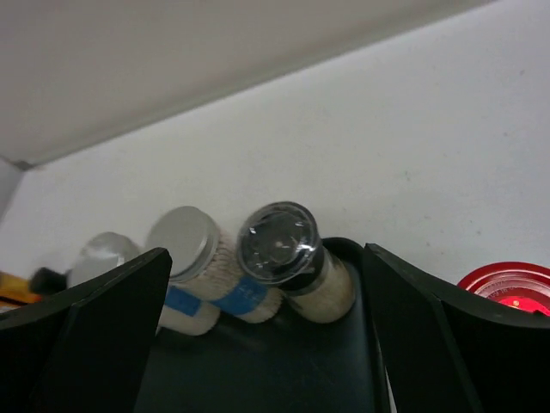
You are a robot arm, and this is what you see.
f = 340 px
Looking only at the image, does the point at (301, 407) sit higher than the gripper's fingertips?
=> No.
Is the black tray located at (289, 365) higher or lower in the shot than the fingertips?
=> The black tray located at (289, 365) is lower in the shot.
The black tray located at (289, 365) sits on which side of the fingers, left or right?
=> My answer: right.
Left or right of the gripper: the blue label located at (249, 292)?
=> Looks like left.
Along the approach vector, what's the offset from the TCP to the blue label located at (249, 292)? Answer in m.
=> About 0.054 meters, forward only.
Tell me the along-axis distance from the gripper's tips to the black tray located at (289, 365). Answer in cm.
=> 1.1 centimeters along the approach axis.
